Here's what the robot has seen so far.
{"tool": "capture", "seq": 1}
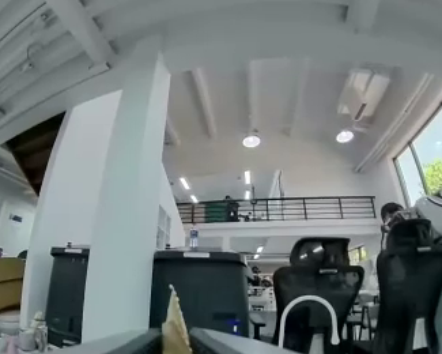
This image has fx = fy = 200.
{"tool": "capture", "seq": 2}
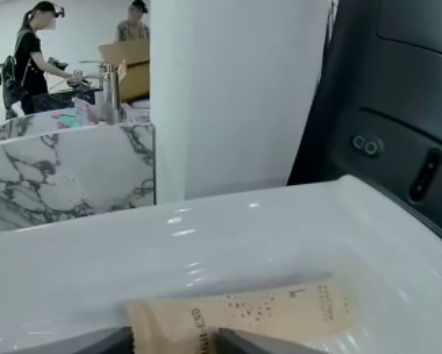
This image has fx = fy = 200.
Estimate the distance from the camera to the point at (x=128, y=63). 132cm
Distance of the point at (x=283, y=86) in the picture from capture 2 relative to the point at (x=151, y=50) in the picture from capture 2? 26cm
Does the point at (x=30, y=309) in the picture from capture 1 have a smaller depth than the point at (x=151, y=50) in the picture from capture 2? No
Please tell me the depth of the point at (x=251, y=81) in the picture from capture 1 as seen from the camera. 500cm
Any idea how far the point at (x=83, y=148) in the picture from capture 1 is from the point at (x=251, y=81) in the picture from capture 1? 434cm
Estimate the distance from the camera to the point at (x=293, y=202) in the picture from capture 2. 22cm
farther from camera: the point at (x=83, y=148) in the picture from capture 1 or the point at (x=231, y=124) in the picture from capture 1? The point at (x=231, y=124) in the picture from capture 1
